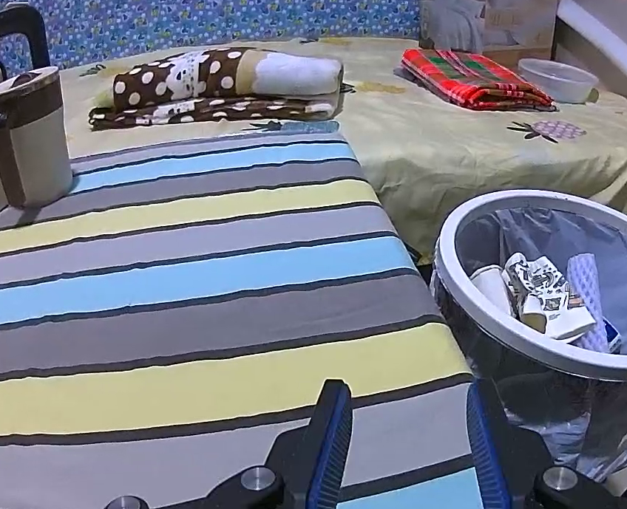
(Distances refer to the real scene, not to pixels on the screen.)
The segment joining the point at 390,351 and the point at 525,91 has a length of 86.9 cm.
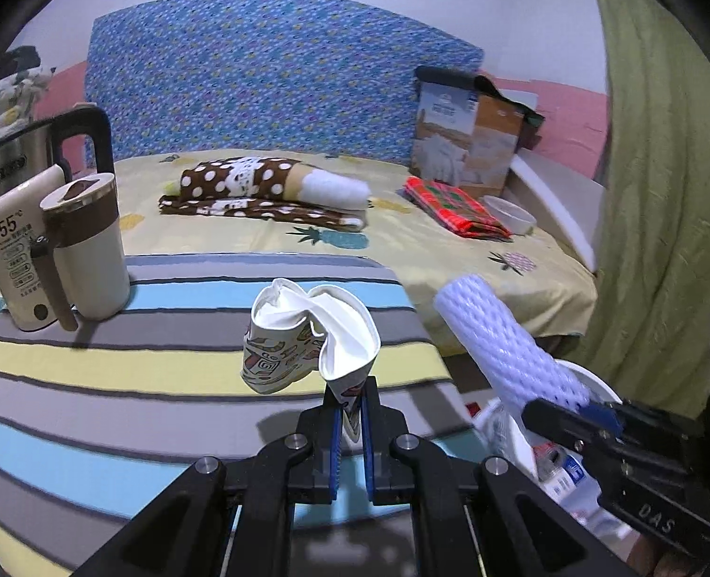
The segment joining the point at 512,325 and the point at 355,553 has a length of 16.5 cm.
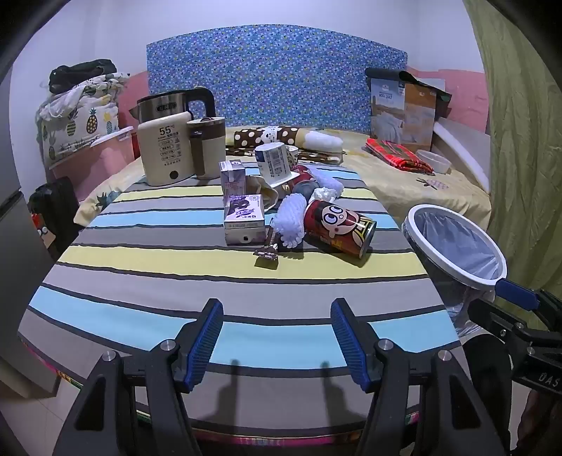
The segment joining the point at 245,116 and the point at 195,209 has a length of 126.6 cm.
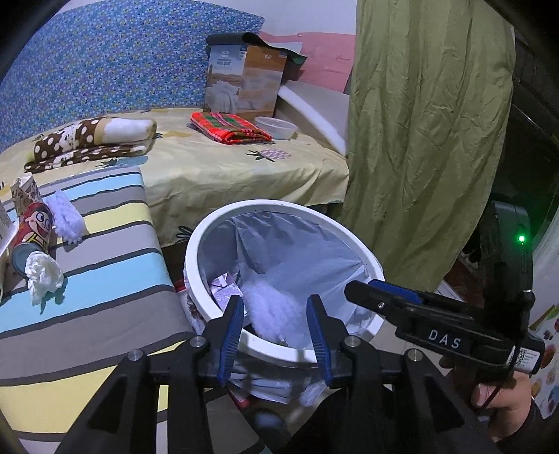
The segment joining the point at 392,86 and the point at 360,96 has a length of 16.2 cm.
